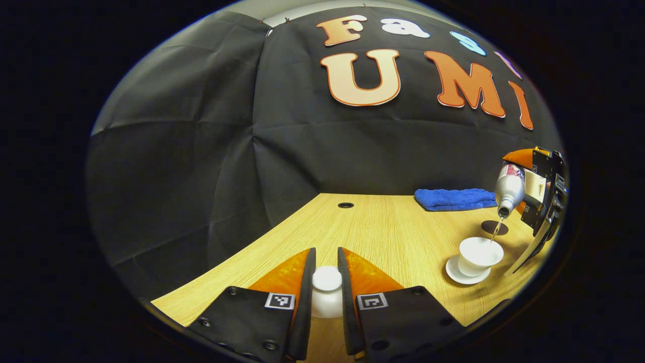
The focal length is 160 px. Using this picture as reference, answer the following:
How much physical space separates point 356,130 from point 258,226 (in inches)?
25.20

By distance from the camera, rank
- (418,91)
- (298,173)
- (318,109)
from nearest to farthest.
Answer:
(418,91) → (318,109) → (298,173)

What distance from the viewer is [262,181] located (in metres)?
0.704

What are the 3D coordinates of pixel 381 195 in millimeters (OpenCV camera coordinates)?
(241, 54, 638)

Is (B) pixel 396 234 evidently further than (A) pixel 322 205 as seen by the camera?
No

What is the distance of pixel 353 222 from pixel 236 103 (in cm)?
65.7

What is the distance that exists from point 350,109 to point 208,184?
0.602 m

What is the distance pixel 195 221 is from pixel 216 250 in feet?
0.524

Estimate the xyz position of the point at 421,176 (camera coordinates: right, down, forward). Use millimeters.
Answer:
(380, -37, 546)

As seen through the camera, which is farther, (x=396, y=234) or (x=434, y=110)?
(x=434, y=110)

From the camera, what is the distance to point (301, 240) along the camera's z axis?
13.44 inches

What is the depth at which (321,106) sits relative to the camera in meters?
0.590

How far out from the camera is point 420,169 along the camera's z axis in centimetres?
53.7

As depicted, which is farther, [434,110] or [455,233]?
[434,110]

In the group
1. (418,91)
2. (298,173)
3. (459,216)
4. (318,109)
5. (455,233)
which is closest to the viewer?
(455,233)

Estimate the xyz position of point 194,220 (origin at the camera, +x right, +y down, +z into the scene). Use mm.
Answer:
(-414, 132, 386)

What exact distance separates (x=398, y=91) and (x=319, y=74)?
34.2 cm

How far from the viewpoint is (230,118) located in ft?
1.620

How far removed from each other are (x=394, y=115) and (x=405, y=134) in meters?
0.089

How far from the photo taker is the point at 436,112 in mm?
433

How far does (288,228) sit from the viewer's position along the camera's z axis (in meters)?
0.408

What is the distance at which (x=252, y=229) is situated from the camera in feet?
2.130

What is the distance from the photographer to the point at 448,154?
0.471m
